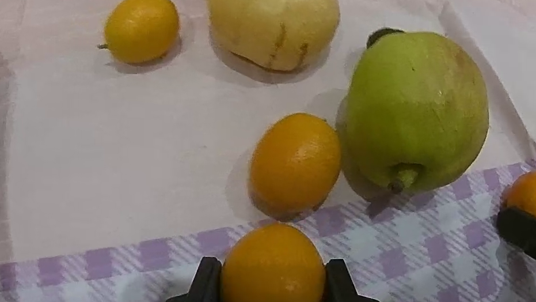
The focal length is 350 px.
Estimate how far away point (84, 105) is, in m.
0.159
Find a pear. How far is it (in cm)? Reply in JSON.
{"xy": [418, 117], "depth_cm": 11.2}
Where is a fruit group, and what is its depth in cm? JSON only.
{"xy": [274, 270], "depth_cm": 10.0}
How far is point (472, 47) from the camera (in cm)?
18.9
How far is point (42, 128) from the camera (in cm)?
15.2
